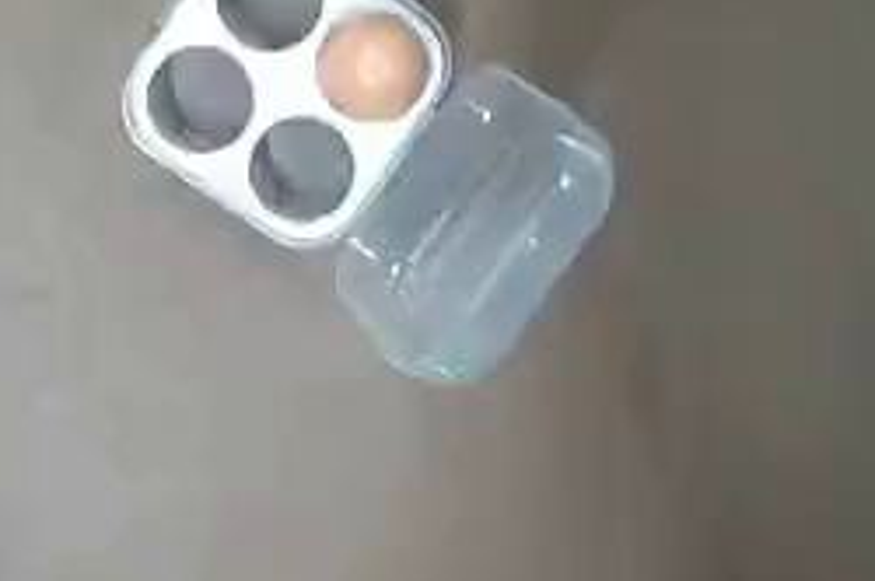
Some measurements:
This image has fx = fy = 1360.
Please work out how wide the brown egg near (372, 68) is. 4.1 centimeters, roughly.
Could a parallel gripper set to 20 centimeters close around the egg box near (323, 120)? yes
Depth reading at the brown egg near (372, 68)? Roughly 49.0 centimeters.
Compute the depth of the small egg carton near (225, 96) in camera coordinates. Looks like 53.2 centimeters.
